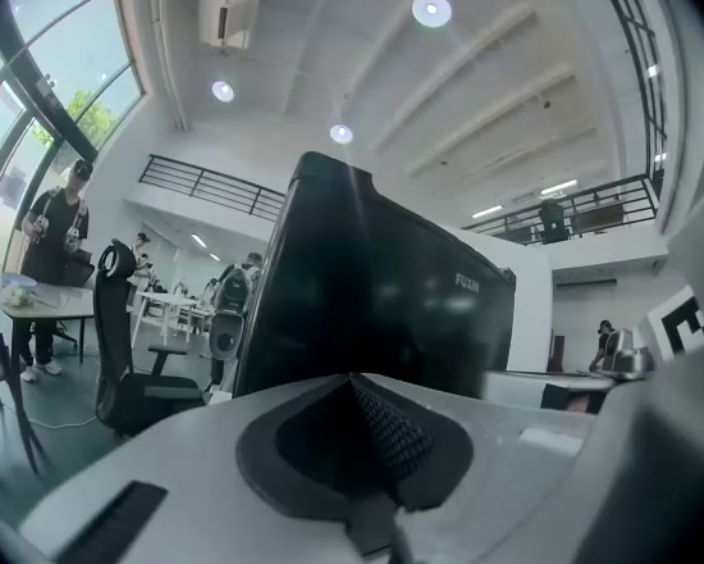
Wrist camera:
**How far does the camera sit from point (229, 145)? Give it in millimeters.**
The camera is 3552mm from point (229, 145).

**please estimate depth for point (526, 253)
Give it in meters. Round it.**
Roughly 1.69m.

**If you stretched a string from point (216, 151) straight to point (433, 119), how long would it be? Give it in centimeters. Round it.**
My estimate is 520cm.

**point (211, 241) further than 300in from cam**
no

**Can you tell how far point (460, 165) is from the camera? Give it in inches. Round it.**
Its depth is about 176in.

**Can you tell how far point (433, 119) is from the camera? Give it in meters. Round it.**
The depth is 3.60m.

